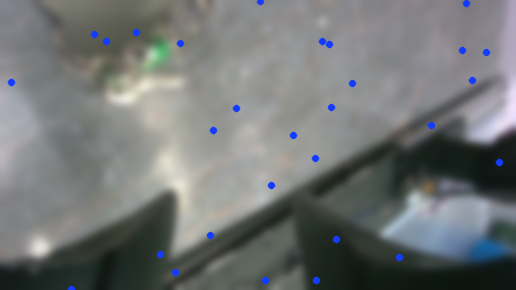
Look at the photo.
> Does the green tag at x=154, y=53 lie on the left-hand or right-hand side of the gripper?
left
